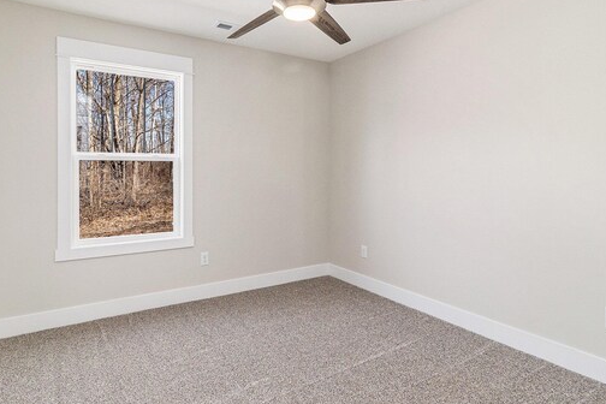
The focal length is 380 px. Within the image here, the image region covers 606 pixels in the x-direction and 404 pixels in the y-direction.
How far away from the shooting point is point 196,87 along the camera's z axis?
3.52m

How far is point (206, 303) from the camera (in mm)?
3538

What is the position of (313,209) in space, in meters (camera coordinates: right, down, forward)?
(0.11, 0.09, 4.44)

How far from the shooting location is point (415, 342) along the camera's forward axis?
9.35 ft

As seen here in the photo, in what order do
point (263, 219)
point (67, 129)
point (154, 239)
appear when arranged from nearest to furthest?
point (67, 129) → point (154, 239) → point (263, 219)

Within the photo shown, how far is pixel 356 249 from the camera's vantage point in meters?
4.18

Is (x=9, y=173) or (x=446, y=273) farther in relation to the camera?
(x=446, y=273)

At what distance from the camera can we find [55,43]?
2.81 metres

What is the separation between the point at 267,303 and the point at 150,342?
3.80ft

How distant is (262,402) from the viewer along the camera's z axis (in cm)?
207

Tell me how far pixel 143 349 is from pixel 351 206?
250 cm

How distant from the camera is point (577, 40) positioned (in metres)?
2.39

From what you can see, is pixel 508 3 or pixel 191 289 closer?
pixel 508 3

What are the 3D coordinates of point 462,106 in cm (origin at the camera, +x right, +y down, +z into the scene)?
(125, -76, 306)

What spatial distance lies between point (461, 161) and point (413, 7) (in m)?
1.25

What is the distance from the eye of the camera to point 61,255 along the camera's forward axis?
2942 mm

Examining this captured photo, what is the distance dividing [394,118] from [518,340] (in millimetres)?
2050

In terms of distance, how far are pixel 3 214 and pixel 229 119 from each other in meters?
2.05

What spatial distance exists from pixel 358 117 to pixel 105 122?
2.49m

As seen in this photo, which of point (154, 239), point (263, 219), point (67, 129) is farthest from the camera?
point (263, 219)

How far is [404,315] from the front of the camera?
335 cm

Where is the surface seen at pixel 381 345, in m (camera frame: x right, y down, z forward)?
(0.55, 1.01, 2.78)
